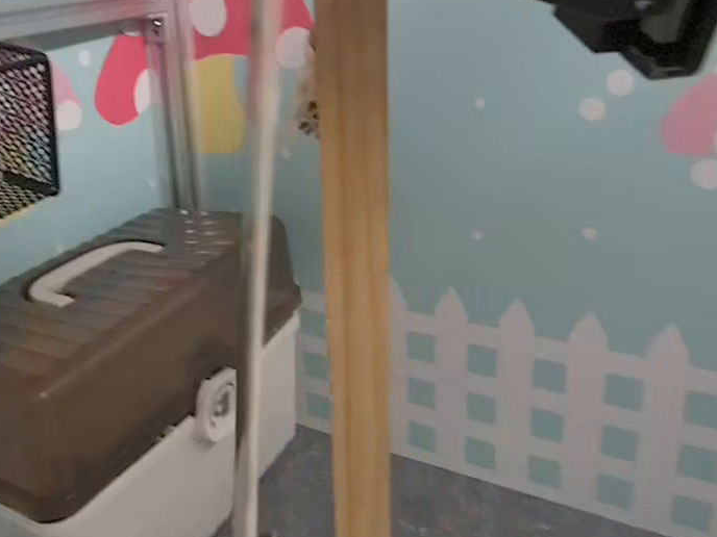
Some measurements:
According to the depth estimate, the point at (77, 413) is 44.0 centimetres from the camera.
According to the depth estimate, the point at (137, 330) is 48.8 centimetres from the camera.
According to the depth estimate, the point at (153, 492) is 51.4 centimetres from the camera.
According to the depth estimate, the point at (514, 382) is 70.2 centimetres from the camera.
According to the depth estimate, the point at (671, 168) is 58.0 centimetres from the camera.
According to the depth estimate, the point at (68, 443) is 43.4 centimetres from the camera.
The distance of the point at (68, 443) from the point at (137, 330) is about 8.7 centimetres.
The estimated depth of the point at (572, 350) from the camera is 66.6 centimetres.
